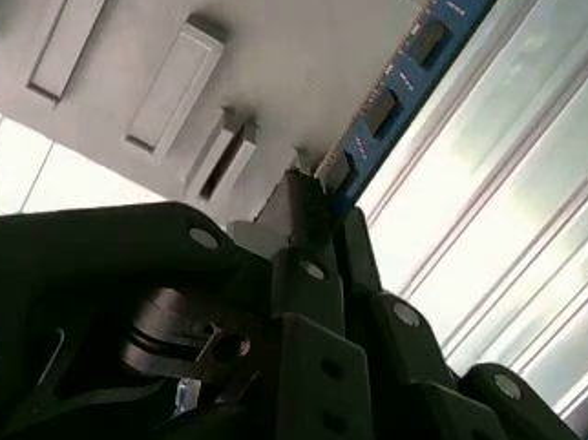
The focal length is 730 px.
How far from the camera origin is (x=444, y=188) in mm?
332

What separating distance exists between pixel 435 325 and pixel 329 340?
0.27m

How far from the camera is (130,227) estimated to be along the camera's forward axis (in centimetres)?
10.9

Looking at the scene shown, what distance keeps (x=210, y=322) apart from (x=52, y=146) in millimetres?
228

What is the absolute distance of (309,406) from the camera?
3.42 inches

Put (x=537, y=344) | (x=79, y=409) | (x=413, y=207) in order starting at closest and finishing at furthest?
(x=79, y=409) → (x=413, y=207) → (x=537, y=344)

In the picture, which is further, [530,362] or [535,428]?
[530,362]

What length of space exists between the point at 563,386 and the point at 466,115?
16.4 cm

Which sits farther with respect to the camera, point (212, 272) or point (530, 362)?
point (530, 362)

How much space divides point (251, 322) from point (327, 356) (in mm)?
17

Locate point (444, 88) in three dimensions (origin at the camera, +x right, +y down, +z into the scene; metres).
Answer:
(0.063, -0.055, 0.311)

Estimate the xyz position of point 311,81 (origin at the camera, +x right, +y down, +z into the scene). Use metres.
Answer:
(0.007, -0.056, 0.301)

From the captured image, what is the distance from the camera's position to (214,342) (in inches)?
4.38

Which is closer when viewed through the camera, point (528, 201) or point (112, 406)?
point (112, 406)

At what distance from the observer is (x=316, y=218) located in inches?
6.03

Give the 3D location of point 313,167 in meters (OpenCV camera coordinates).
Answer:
(0.008, -0.023, 0.318)

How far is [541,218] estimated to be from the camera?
1.119 feet

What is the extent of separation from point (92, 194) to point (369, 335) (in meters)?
0.23

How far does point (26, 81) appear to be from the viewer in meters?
0.28

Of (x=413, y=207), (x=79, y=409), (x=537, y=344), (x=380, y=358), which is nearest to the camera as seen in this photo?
(x=79, y=409)

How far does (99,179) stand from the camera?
1.055 feet

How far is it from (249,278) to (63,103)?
0.20 meters

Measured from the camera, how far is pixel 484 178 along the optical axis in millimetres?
330
